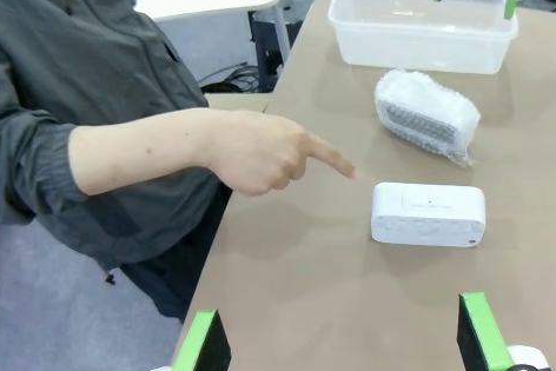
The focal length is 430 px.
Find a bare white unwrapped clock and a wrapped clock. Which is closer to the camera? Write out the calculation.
Bare white unwrapped clock: at (428, 216), depth ≈ 47.9 cm
Wrapped clock: at (428, 113), depth ≈ 57.2 cm
Comparison: 47.9 < 57.2
Closer to the camera: bare white unwrapped clock
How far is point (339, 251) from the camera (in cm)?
54.1
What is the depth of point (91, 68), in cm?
45.0
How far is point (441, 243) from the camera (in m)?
0.52
